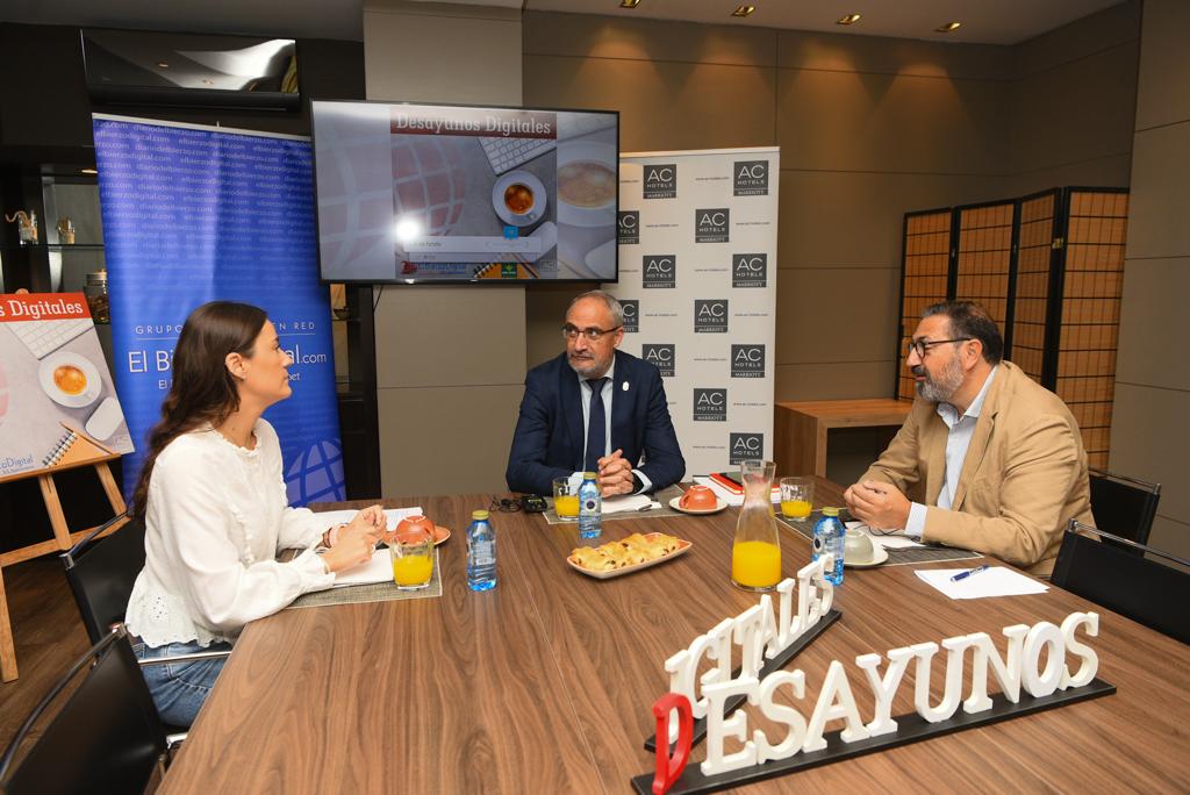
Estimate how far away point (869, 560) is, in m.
1.73
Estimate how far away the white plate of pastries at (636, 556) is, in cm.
171.9
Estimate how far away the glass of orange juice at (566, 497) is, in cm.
209.0
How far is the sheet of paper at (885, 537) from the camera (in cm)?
188.7
